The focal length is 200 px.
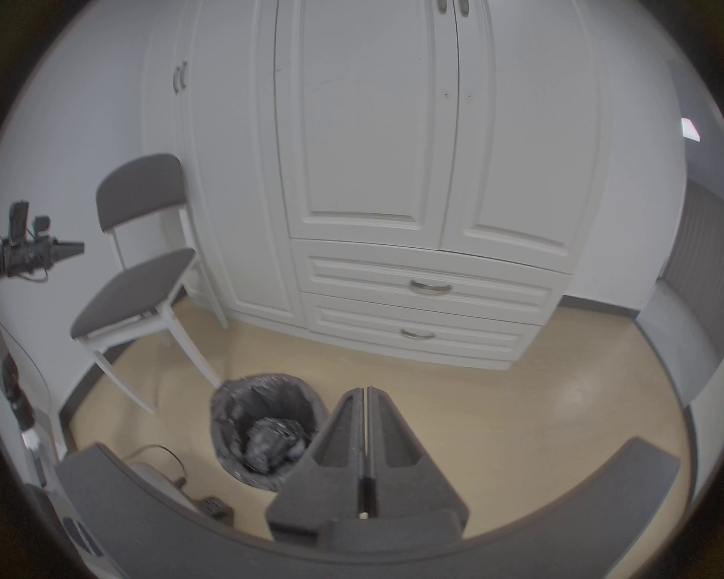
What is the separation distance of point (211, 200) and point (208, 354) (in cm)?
62.3

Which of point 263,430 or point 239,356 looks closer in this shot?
point 263,430

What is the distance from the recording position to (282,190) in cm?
45.2

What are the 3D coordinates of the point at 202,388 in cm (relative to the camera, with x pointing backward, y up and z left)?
(-55.6, -36.9, 59.6)

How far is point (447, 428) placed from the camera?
490mm

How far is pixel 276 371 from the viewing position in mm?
663

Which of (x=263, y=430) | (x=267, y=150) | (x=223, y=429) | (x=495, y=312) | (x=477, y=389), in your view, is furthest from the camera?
(x=477, y=389)

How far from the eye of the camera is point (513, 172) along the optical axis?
0.304 metres

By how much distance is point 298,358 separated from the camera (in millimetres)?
715

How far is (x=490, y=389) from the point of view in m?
0.584

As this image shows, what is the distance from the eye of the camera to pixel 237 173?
443 millimetres

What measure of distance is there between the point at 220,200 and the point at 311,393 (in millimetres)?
621

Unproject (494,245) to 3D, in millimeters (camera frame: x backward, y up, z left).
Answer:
(-403, 104, -313)

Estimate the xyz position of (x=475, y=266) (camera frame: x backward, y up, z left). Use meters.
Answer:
(-0.438, 0.058, -0.279)

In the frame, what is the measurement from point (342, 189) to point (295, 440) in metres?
0.575

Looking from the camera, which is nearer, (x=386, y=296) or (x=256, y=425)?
(x=256, y=425)

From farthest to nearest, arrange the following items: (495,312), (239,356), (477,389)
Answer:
(239,356) → (477,389) → (495,312)

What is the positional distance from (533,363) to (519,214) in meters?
0.691

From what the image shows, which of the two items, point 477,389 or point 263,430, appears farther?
point 477,389

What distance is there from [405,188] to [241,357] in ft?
2.704

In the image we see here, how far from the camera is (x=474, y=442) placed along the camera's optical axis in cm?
44.2

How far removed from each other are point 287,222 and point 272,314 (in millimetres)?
405

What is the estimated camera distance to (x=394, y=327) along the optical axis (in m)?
0.620
